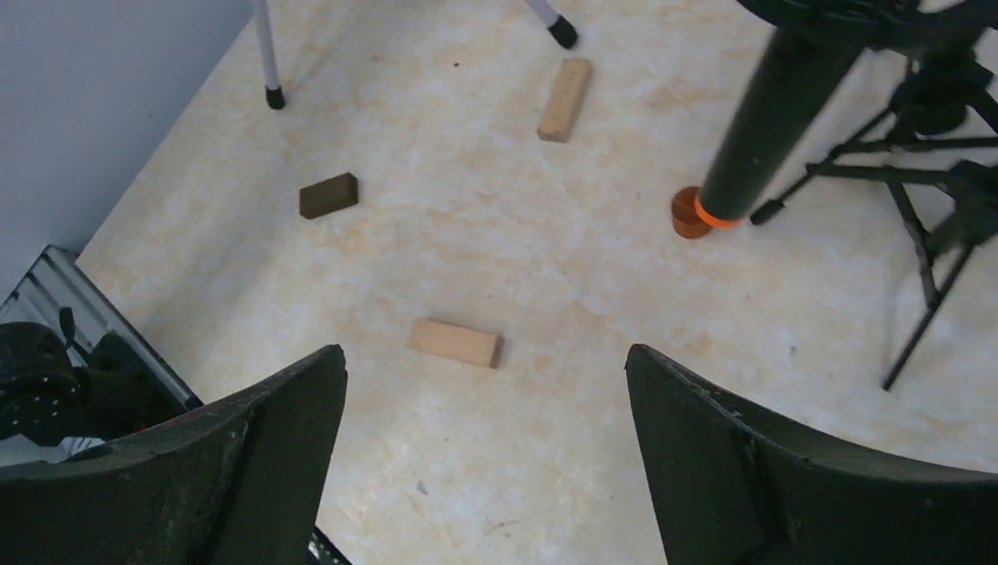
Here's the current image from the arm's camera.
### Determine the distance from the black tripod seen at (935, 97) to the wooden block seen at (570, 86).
~253 mm

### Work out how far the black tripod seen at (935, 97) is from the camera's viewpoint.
~270 mm

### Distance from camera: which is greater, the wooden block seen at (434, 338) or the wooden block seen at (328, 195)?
The wooden block seen at (328, 195)

